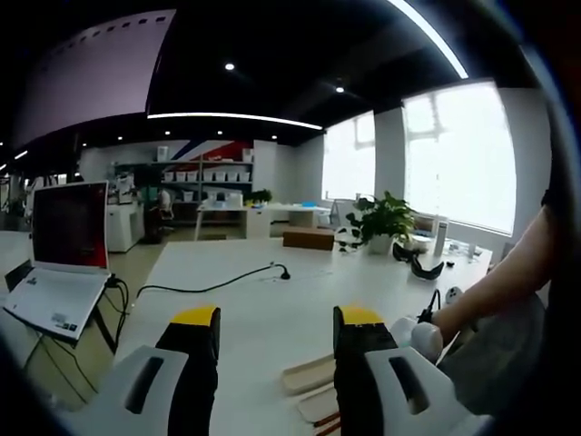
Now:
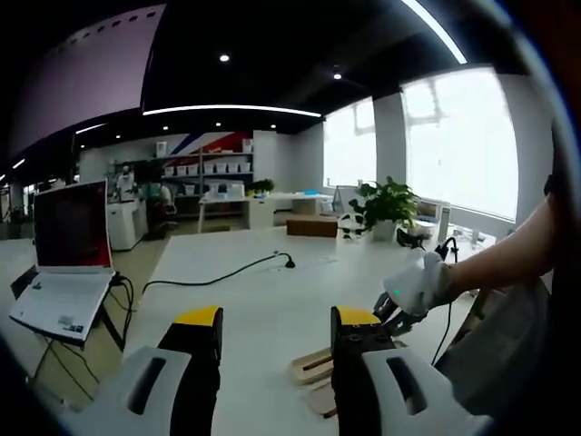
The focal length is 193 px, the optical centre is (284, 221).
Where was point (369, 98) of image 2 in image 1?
[371, 112]
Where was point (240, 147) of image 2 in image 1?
[240, 156]
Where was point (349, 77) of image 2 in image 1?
[352, 91]
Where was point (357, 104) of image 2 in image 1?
[358, 117]
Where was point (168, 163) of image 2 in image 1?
[168, 168]
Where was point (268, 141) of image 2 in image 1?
[268, 151]
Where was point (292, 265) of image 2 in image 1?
[287, 277]
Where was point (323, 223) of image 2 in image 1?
[320, 236]
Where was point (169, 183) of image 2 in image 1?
[168, 188]
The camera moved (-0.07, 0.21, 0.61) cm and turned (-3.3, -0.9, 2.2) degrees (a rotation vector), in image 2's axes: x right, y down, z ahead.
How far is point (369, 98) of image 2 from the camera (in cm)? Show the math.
In image 1: (371, 112)
Lens distortion: too large to triangulate
Depth by eye ≈ 347.1 cm
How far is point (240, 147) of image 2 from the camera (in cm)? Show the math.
In image 1: (240, 156)
Lens distortion: small
With the camera's turn undone = (240, 156) rotated by (3.3, 0.9, -2.2) degrees = (240, 145)
Parallax in y = 145 − 147 = -2 px, too small to triangulate
Depth by eye ≈ 630.2 cm
